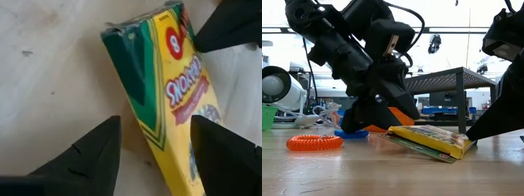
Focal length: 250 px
To be in line with the crayon box at x=168, y=86, the fingertips should slide 0.6 centimeters to the right.
The estimated depth of the crayon box at x=168, y=86 from the camera is 12.0 centimeters.
